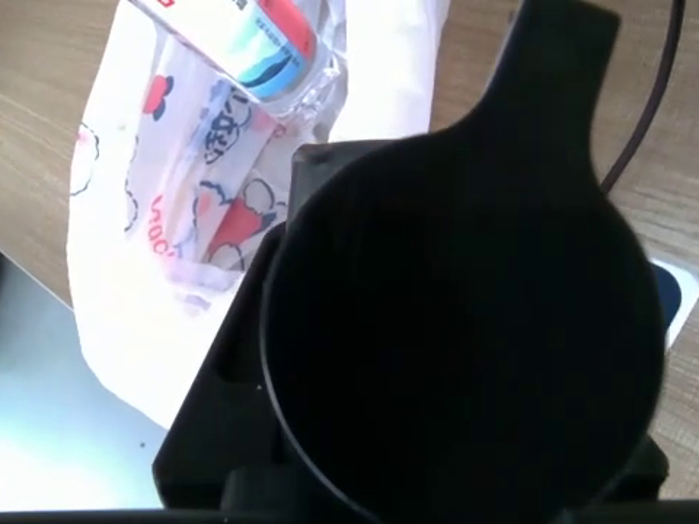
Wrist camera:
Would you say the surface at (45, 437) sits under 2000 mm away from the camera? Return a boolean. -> True
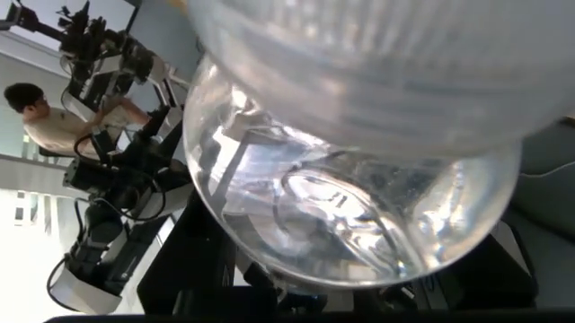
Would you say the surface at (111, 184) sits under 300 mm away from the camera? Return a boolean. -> False
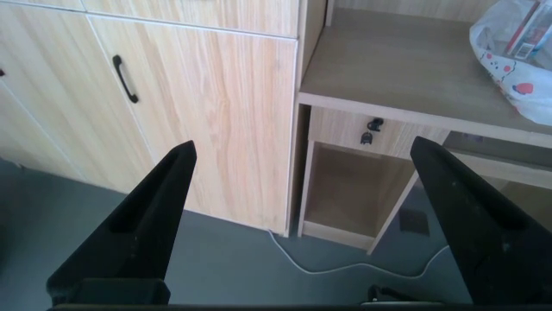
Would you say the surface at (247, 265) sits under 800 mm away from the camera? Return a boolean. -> False
